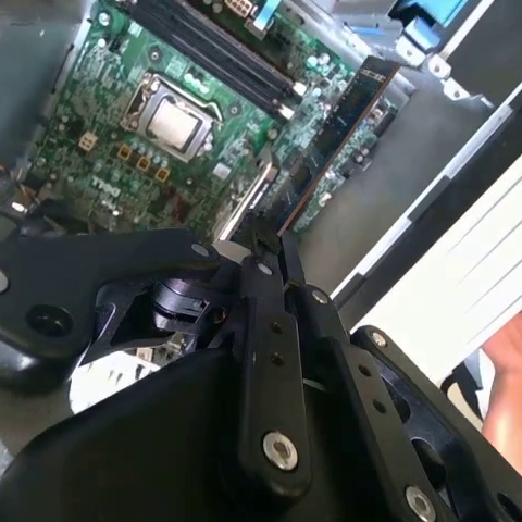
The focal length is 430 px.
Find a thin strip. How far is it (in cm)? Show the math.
Location: (332, 131)
Edge pixels: (272, 223), (386, 60)
Span in the image = sqrt((386 - 272)^2 + (223 - 60)^2) = 199 px
Actual span: about 6.7 cm
Depth = focal length * actual span / span in the image = 430 * 6.7 / 199 = 14.5 cm
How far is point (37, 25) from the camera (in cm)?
25.7
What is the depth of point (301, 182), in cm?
15.6
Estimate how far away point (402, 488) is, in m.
0.064
